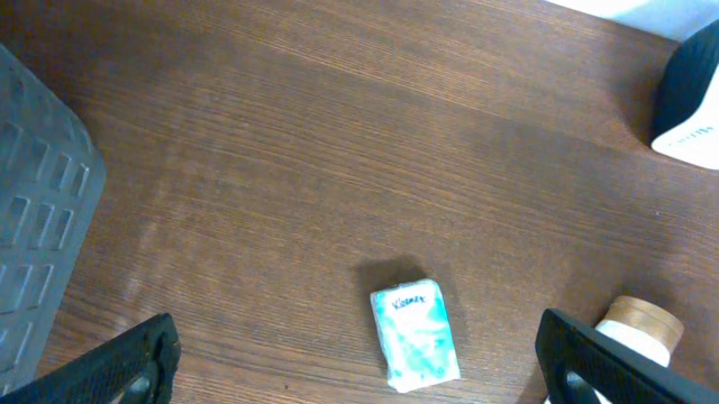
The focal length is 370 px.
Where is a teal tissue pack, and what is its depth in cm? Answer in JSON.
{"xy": [408, 306], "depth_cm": 27.9}
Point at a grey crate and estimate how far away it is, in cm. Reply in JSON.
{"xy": [51, 161], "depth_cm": 21.3}
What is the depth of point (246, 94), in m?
0.328
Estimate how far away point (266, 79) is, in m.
0.333
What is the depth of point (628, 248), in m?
0.343
